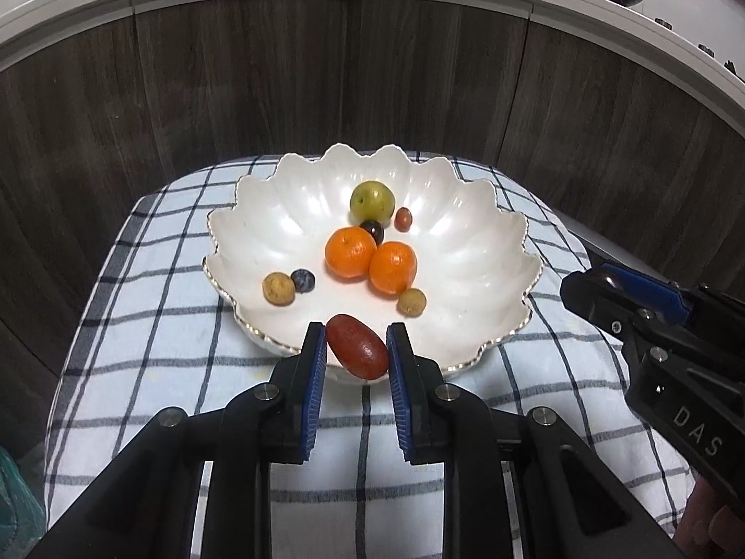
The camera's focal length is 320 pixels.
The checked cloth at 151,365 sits 8.4 in from the camera.
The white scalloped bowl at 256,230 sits 11.9 in from the camera.
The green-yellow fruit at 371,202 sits 12.7 in from the camera.
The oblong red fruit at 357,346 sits 4.3 in from the camera.
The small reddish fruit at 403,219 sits 13.5 in from the camera.
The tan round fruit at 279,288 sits 10.0 in from the camera.
